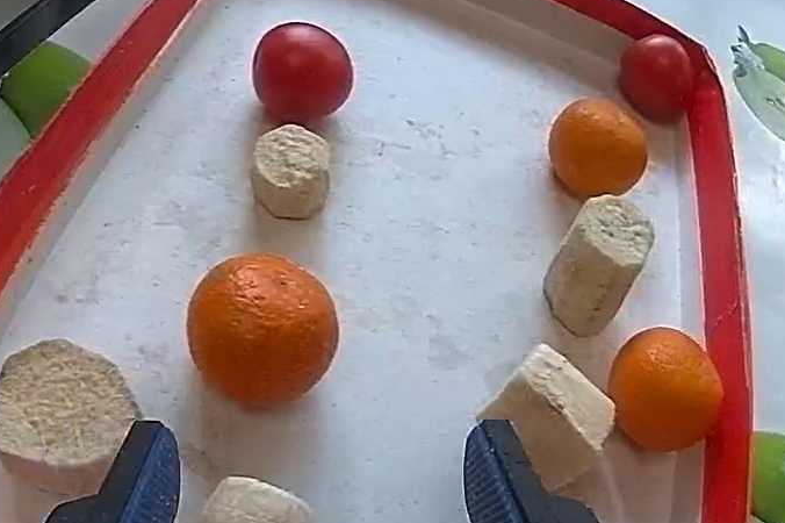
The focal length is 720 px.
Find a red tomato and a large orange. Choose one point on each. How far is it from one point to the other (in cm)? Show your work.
Red tomato: at (300, 64), depth ≈ 21.6 cm
Large orange: at (261, 321), depth ≈ 15.7 cm
Gap in the image plane ≈ 7.3 cm
Depth gap = 21.6 − 15.7 = 5.9 cm
Distance = √(gap in the image plane² + depth gap²) = √(7.3² + 5.9²) = 9.4 cm
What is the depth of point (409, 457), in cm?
17.9
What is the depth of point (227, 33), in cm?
25.5
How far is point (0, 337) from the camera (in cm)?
17.6
